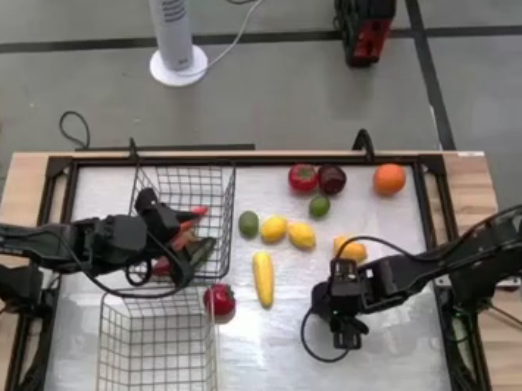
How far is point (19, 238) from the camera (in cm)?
71.2
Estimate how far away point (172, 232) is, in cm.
76.0
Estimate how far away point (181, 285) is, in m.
0.798
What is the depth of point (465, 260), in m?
0.705
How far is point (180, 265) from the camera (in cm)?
78.5
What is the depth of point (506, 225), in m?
0.678
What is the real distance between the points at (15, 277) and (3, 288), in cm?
3.0
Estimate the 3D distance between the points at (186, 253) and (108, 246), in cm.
15.6
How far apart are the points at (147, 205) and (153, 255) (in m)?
0.089
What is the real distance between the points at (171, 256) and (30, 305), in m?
0.327
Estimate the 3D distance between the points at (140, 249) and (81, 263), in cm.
9.9
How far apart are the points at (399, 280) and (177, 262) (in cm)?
36.7
